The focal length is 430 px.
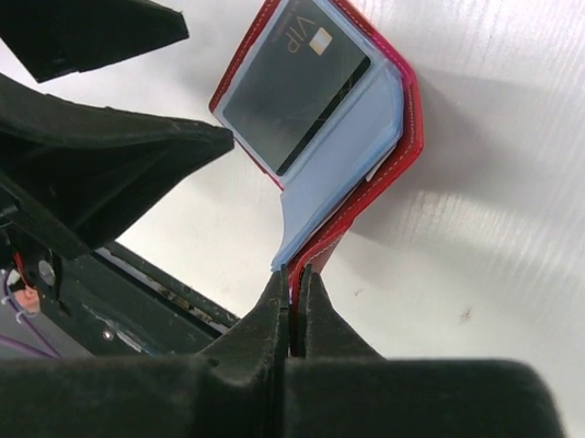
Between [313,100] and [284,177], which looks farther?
[284,177]

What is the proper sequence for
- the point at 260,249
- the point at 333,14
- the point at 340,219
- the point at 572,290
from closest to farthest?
1. the point at 340,219
2. the point at 572,290
3. the point at 333,14
4. the point at 260,249

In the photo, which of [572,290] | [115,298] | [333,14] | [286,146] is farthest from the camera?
[115,298]

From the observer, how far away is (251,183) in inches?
10.84

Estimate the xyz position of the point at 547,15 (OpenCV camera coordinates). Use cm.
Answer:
(9.9, -8.0, 16.1)

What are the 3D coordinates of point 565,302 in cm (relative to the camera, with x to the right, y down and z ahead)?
(12.4, 3.8, 18.6)

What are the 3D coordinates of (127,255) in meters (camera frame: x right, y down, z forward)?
(-0.145, 0.032, 0.386)

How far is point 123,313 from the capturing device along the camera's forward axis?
418 mm

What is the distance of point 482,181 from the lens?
0.19m

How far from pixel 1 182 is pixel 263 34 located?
0.15 metres

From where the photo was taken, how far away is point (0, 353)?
0.64 m

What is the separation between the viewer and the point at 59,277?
1.525 ft

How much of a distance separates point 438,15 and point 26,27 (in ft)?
0.59

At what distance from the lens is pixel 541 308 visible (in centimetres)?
19.3

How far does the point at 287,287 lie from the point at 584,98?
139mm

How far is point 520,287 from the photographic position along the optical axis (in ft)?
0.64

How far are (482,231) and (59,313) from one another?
46.9 cm

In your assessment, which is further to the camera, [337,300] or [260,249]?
[260,249]

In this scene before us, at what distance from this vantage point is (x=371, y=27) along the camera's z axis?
203 millimetres

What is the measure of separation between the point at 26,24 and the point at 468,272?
0.23 meters

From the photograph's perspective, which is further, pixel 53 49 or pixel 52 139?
pixel 53 49

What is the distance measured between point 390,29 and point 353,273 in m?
0.13

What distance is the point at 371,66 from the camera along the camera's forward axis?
0.662 feet
